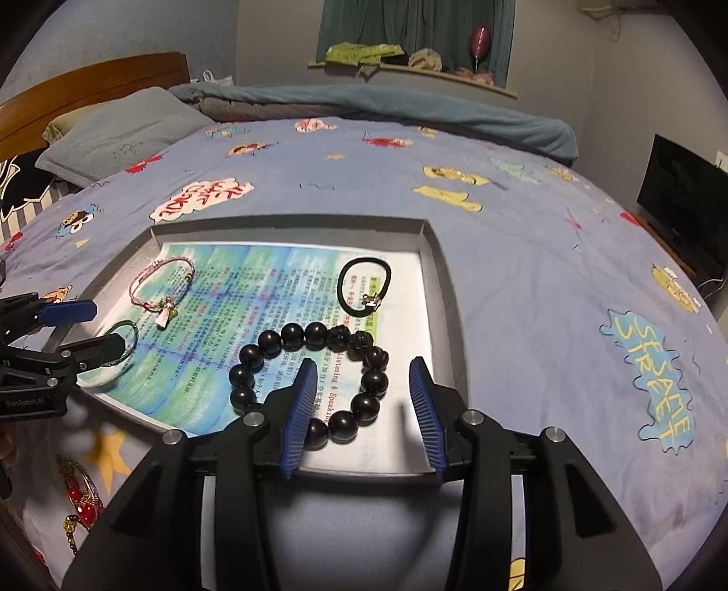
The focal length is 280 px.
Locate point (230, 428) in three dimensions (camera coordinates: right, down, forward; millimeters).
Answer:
(-38, 39, 70)

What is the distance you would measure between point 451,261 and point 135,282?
309 millimetres

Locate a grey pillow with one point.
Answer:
[123,132]

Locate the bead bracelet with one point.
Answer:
(315, 336)

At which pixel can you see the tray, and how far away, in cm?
(437,264), 18.9 cm

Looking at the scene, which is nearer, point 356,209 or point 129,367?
point 129,367

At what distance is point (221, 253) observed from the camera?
239 mm

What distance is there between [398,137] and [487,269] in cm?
64.5

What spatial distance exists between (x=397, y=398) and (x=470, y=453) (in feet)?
0.258

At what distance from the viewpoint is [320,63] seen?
1.555 m

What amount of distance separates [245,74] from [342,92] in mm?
1575

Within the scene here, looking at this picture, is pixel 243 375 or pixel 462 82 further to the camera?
pixel 462 82

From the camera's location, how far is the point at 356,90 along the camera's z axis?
0.879 metres

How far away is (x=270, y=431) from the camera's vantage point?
0.073 m

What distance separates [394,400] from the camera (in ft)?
0.463

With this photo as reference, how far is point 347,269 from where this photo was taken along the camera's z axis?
222 millimetres

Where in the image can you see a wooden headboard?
[91, 87]

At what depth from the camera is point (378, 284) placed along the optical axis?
211 mm

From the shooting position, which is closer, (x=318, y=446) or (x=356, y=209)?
(x=318, y=446)

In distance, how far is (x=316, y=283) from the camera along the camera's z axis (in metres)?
0.210

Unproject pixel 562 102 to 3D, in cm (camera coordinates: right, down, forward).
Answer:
(161.1, -155.9, 136.7)
